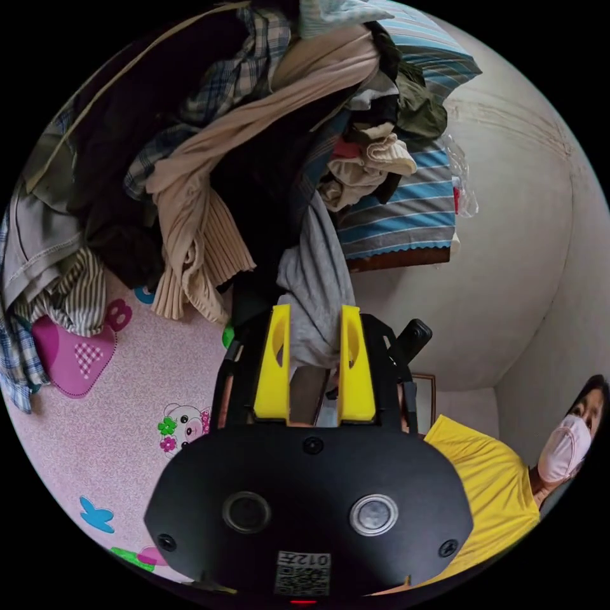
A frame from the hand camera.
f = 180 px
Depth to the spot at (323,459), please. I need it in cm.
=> 4.3
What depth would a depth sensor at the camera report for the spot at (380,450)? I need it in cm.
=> 4.4
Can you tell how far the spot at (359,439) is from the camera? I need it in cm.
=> 4.7
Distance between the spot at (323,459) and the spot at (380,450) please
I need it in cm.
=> 1.8
